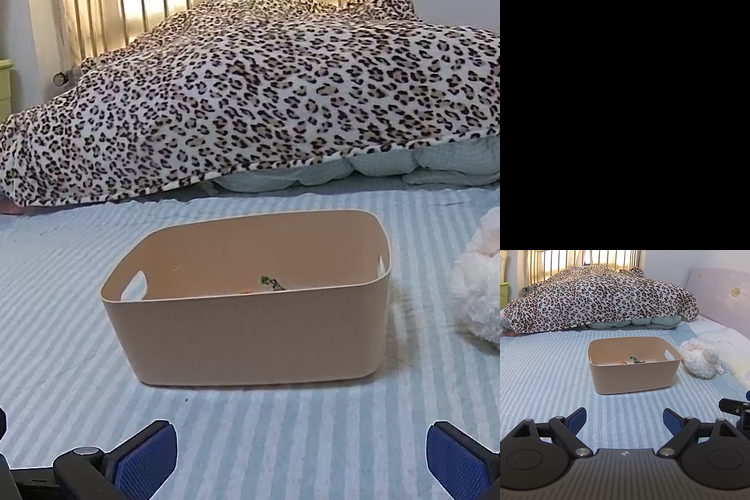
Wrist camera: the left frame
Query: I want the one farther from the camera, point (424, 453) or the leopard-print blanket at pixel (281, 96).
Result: the leopard-print blanket at pixel (281, 96)
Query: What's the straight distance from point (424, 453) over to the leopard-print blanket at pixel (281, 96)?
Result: approximately 28.7 in
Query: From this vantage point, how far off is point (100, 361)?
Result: approximately 20.6 in
